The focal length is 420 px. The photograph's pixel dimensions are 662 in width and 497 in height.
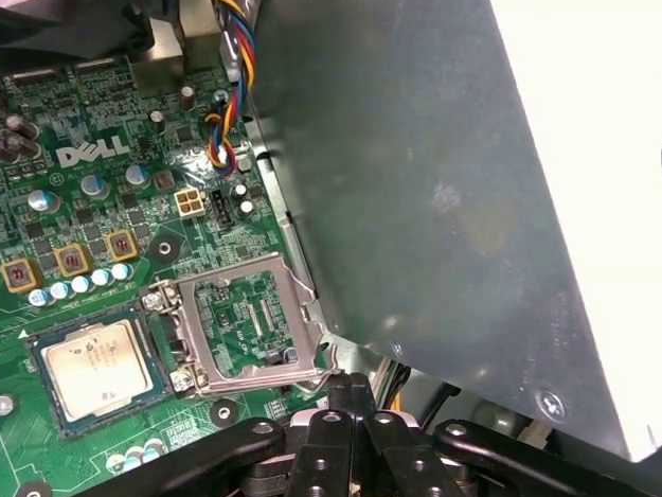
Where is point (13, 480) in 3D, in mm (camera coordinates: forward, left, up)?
(155, 121, -88)

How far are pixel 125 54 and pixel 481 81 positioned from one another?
113 mm

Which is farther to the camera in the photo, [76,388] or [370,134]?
[76,388]

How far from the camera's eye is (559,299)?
6.6 cm

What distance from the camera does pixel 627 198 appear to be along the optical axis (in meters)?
0.07

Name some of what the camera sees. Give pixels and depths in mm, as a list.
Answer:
- cpu (96, 359): 160 mm
- grey metal wall (447, 207): 85 mm
- green board (87, 207): 169 mm

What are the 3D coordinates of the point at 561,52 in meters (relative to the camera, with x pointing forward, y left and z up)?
(0.062, -0.034, 0.029)

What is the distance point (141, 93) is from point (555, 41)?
0.17 metres

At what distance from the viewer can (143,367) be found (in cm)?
16.6

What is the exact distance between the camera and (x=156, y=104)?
0.18 meters

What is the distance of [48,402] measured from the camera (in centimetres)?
16.0

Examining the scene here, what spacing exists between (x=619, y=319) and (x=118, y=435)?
0.18m

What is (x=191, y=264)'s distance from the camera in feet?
0.59

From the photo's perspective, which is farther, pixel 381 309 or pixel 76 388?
pixel 76 388

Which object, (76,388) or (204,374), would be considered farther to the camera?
(204,374)

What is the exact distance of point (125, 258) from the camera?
0.545 ft

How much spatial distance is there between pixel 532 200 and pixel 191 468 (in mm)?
84

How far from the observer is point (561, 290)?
2.55 inches
